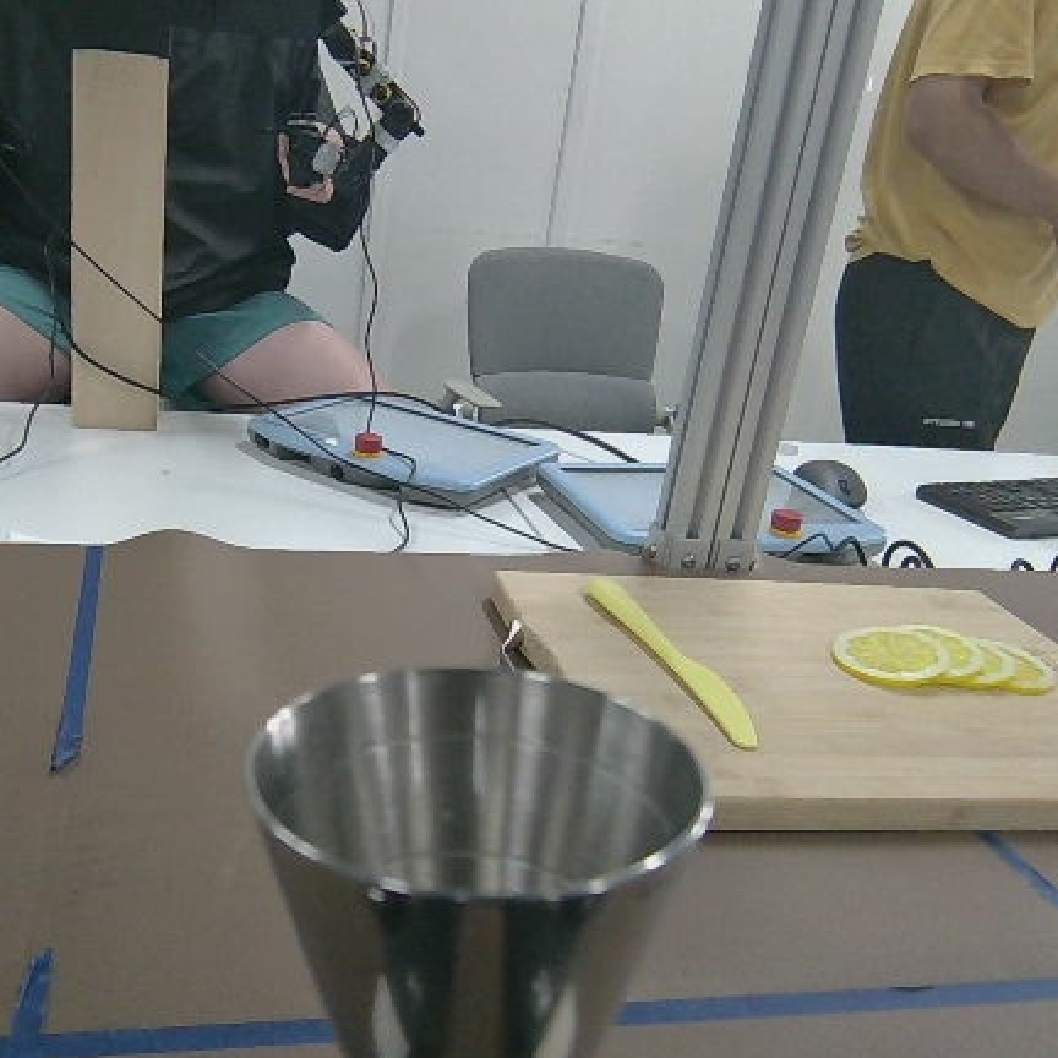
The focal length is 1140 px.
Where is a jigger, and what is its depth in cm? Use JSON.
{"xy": [478, 831], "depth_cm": 16.6}
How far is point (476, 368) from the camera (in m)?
2.329
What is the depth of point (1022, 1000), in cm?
40.7
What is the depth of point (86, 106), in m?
1.168
